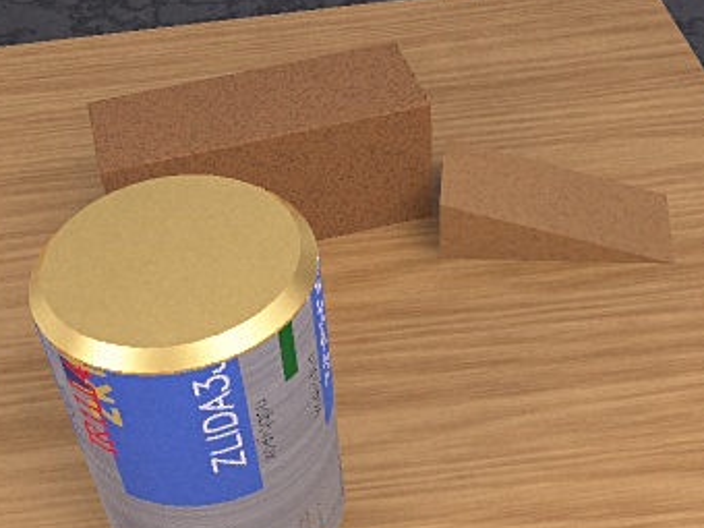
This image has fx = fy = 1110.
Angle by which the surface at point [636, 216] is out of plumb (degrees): 73°
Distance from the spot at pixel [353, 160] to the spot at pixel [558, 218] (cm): 8.2 cm
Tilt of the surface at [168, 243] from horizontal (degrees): 0°
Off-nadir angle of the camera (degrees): 49°
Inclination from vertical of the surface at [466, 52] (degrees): 90°
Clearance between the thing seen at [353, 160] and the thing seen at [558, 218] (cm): 0.4 cm
